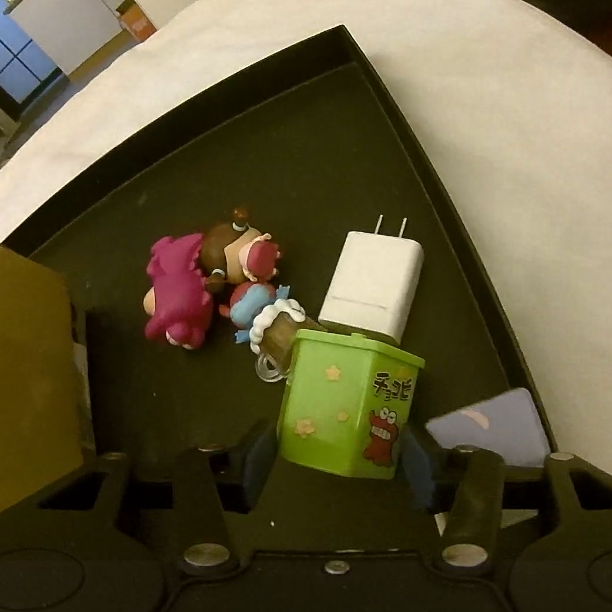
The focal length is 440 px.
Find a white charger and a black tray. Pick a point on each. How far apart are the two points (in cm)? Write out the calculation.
White charger: pixel (375, 283), depth ≈ 18.9 cm
Black tray: pixel (206, 159), depth ≈ 29.0 cm
Difference across the image ≈ 14.9 cm
Depth difference = 29.0 − 18.9 = 10.1 cm
Total distance = √(difference across the image² + depth difference²) = √(14.9² + 10.1²) = 18.0 cm
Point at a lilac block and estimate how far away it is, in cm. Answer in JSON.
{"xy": [490, 429], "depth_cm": 12.7}
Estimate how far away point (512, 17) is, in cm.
24.6
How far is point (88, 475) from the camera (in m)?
0.075
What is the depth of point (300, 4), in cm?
36.9
